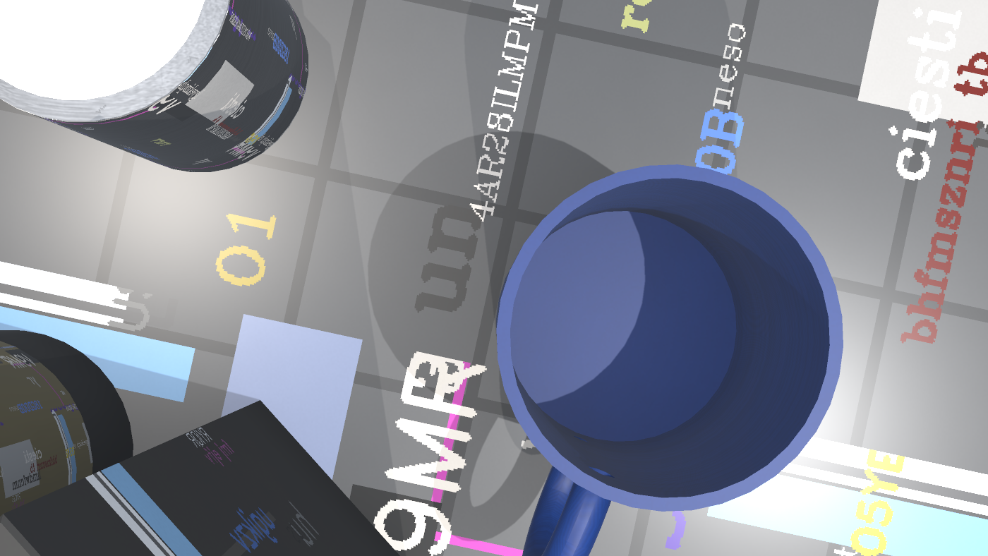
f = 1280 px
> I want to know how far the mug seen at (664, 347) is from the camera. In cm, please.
about 39.0 cm
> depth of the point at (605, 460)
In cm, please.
about 33.4 cm
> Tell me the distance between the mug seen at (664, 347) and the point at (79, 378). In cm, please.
about 17.3 cm
